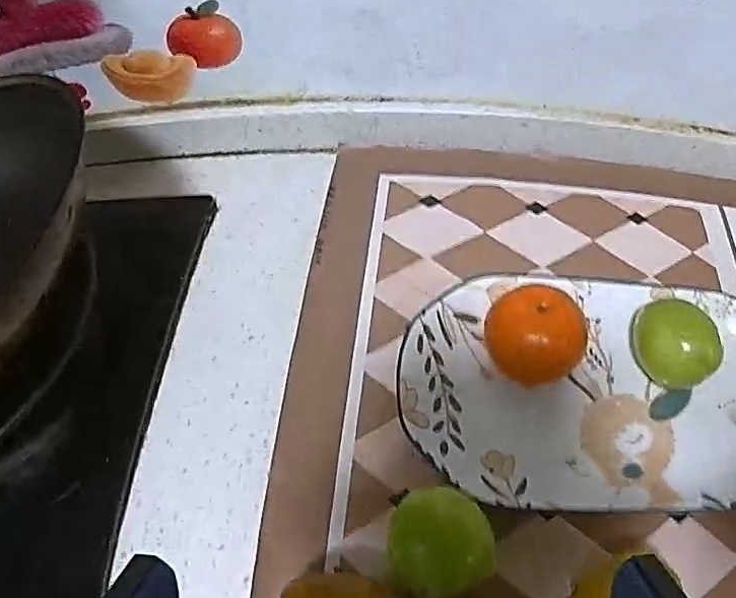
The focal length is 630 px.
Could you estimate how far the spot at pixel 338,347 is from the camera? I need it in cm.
approximately 41 cm

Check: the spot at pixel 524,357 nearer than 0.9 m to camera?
yes

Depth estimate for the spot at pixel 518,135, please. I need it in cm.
approximately 49 cm

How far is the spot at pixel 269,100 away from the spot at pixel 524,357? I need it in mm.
approximately 312 mm

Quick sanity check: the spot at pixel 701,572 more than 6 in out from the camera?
yes

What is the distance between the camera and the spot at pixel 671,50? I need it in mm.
approximately 411 mm

